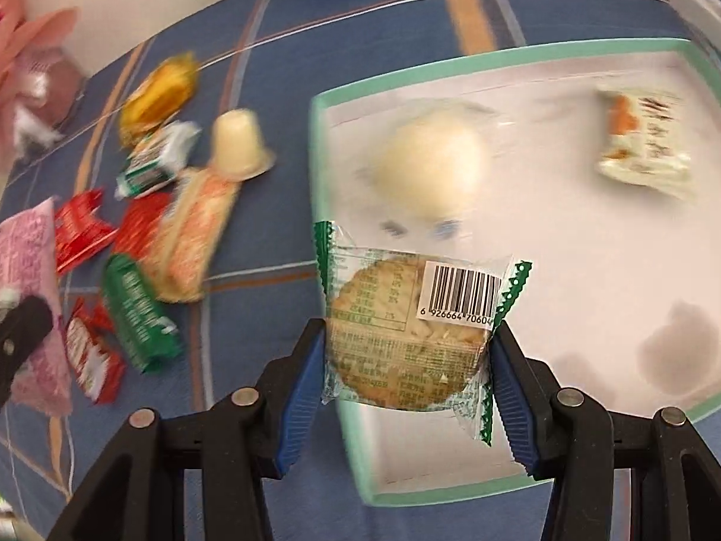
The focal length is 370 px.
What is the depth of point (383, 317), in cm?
10.7
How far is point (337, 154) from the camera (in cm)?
22.8
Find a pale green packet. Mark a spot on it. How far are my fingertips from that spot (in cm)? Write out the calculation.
Where the fingertips would meet: at (405, 331), depth ≈ 12.9 cm
Pale green packet: at (401, 357), depth ≈ 10.3 cm
Ahead = object depth − fingertip depth = 10.3 − 12.9 = -2.6 cm
Right of the fingertips ≈ -0.1 cm
Down from the fingertips ≈ 0.1 cm
Distance = √(ahead² + right² + down²) = √((-2.6)² + (-0.1)² + 0.1²) = 2.6 cm
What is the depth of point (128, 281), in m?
0.18
